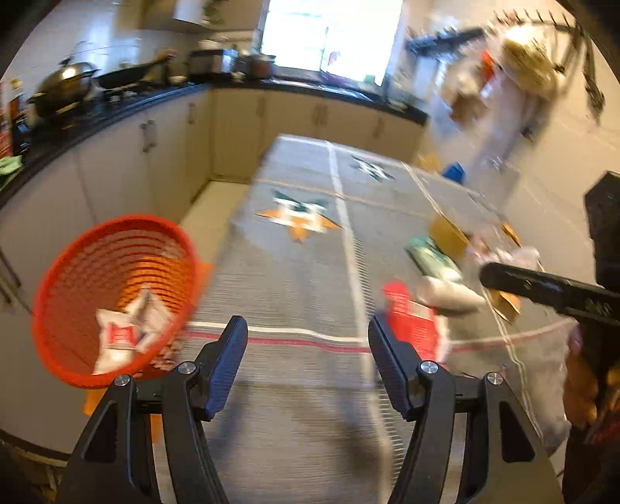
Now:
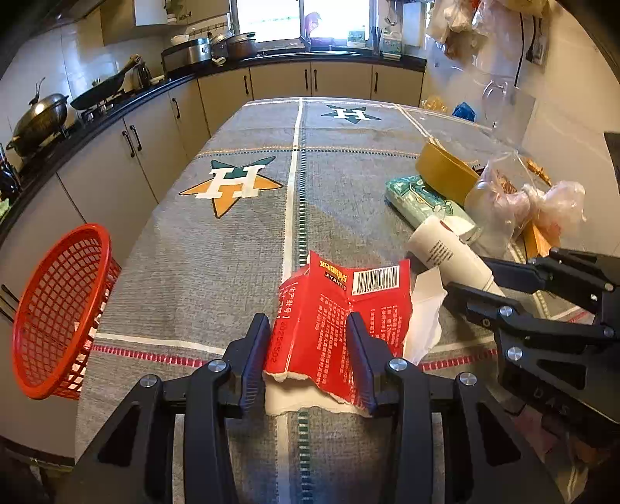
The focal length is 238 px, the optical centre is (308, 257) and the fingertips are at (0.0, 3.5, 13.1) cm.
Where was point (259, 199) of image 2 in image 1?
[325, 235]
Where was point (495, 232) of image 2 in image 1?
[473, 280]
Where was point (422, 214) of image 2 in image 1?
[432, 265]
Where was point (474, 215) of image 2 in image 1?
[461, 269]
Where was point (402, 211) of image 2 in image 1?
[418, 261]
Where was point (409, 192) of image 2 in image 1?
[424, 248]
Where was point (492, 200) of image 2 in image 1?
[474, 260]
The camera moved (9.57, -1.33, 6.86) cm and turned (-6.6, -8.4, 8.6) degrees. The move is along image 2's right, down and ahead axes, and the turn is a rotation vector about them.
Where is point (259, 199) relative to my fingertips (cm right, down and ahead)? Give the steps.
Match in image 1: (325, 235)
Lens distortion: small
Corrected for the turn = (325, 235) rotated by (6.6, 8.4, -8.6) degrees = (355, 201)
Parallax in x = 355 − 259 = 96 px
Pixels from centre = 355 − 308 = 47 px
Depth = (focal length × move right − pixels from centre × move ahead) ÷ parallax = (238 × 9.57 − 47 × 6.86) ÷ 96 = (2277.66 − 322.42) ÷ 96 = 1955.24 ÷ 96 = 20.4 cm
Right of the camera ≈ -4.4 cm
Down from the camera ≈ -5.1 cm
From the fingertips = (right, down, depth) − fingertips = (-4.4, -5.1, 20.4) − (0.0, 3.5, 13.1) = (-4.4, -8.6, 7.3) cm
Would the fingertips close on that exact spot? no
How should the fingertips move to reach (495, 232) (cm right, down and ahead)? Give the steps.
Match in image 1: (473, 280)
Lens distortion: too large to triangulate
Depth ≈ 16.0 cm
Right of the camera ≈ 16.5 cm
Down from the camera ≈ -2.2 cm
From the fingertips = (right, down, depth) − fingertips = (16.5, -2.2, 16.0) − (0.0, 3.5, 13.1) = (16.5, -5.7, 2.9) cm
Would the fingertips close on that exact spot? no
